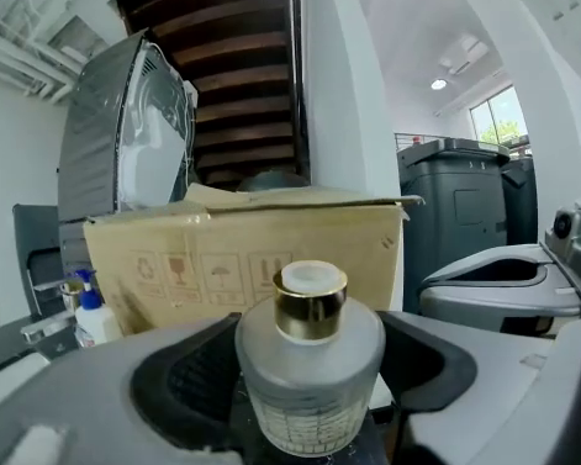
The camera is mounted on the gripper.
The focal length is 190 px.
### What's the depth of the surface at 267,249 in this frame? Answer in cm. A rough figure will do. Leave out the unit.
20

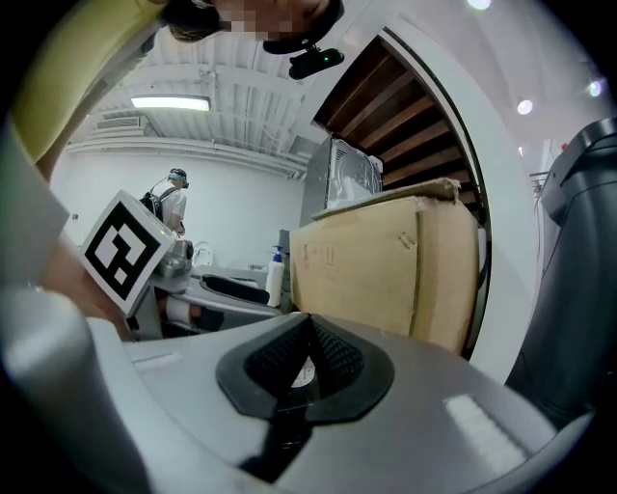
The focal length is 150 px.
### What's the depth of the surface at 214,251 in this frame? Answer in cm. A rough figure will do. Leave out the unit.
222

